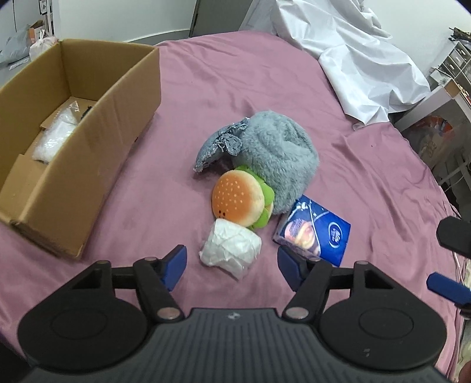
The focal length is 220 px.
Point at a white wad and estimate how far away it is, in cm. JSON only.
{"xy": [230, 249], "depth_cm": 15.1}
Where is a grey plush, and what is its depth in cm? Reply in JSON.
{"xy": [280, 156], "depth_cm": 17.0}
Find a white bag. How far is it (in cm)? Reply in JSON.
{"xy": [54, 135], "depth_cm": 15.7}
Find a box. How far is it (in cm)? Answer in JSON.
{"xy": [97, 141], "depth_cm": 13.2}
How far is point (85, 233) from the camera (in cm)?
14.1
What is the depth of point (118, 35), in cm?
88.9
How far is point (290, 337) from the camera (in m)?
0.05
